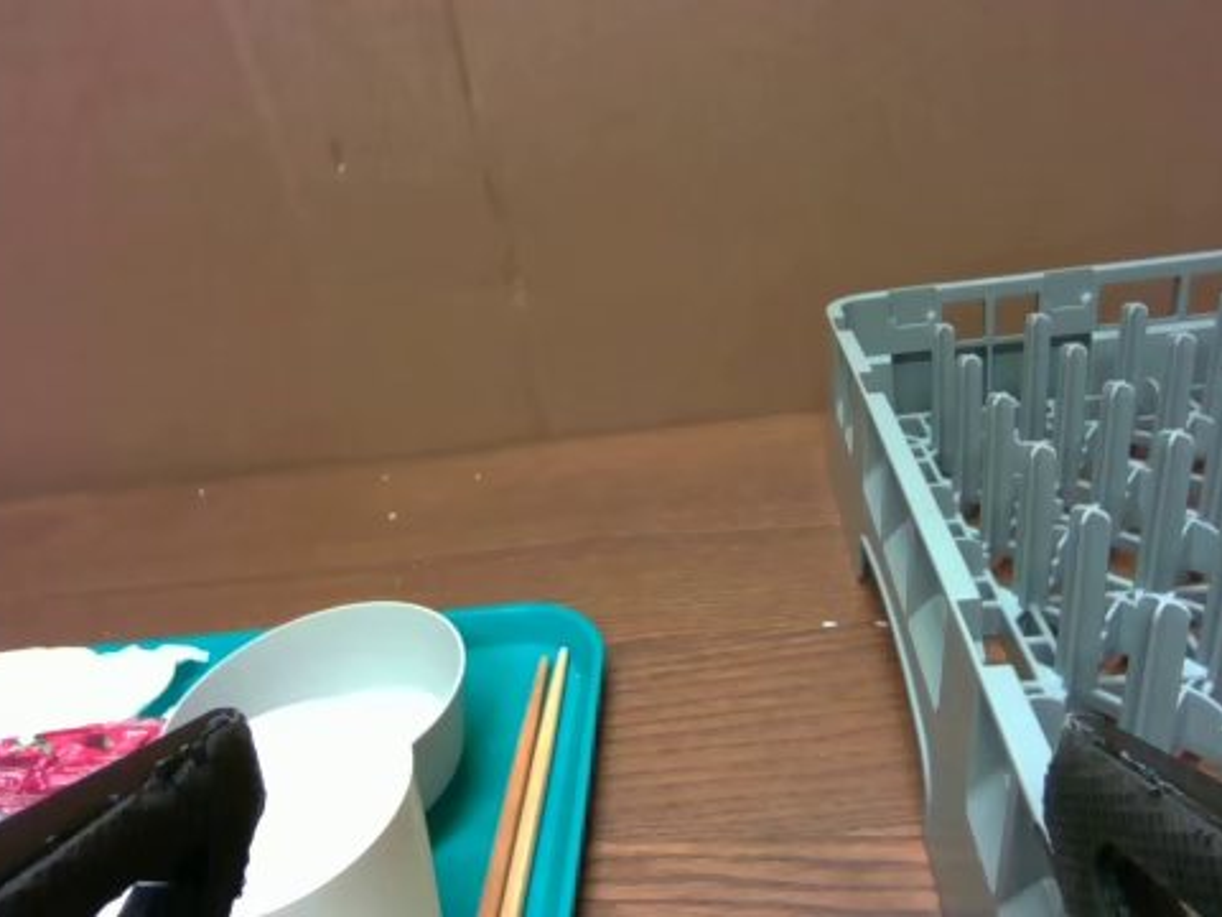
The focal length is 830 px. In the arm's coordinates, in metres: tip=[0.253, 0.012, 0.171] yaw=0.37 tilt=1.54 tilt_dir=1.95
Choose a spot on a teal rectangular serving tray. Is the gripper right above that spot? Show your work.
Teal rectangular serving tray: pixel (512, 635)
Where the gripper would land: below the image
Gap right in the image: about -0.098 m
Gap up in the image: about 0.261 m
Image right, in the arm's axes = (cos(yaw), sin(yaw)) = (cos(0.37), sin(0.37)) = (0.932, 0.362)
Image up, in the arm's axes = (-sin(yaw), cos(yaw)) = (-0.362, 0.932)
Move = gap right * image right + gap up * image up = -0.098 * (0.932, 0.362) + 0.261 * (-0.362, 0.932) = (-0.186, 0.208) m
Goal = tip + move = (0.253, 0.012) + (-0.186, 0.208) = (0.067, 0.220) m
Length of the move = sqrt((-0.186)^2 + 0.208^2) = 0.279 m
Lined up (within 0.02 m)? 0.279 >= 0.02, so no
